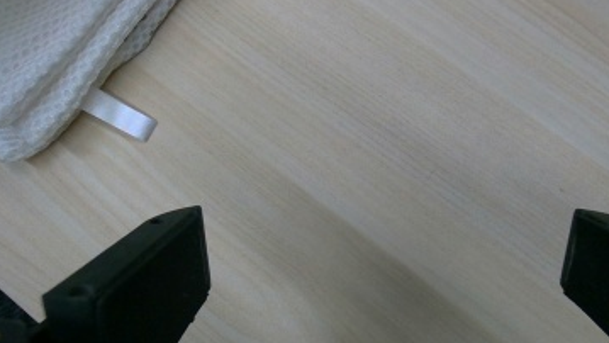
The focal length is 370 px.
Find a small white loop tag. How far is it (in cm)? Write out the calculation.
Location: (121, 116)
Edges: (87, 96), (152, 134)
Size in the image = √((152 − 87)² + (134 − 96)²) = 75 px
Physical size ≈ 3.4 cm
Distance = focal length × physical size ÷ size in the image = 370 × 3.4 ÷ 75 = 16.8 cm
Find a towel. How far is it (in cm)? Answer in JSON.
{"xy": [51, 51], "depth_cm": 15.8}
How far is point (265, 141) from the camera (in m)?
0.155
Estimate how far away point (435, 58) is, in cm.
15.6
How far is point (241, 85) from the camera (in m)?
0.158
